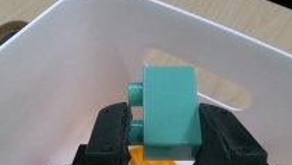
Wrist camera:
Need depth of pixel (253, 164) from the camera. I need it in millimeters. 72 mm
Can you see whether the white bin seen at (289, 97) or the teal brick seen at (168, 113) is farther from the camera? the white bin
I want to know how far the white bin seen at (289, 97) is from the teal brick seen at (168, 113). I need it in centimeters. 12.4 cm
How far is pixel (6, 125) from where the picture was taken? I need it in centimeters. 18.6 cm
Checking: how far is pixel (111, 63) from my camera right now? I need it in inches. 9.6 in
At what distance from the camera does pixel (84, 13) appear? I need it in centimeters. 20.4 cm
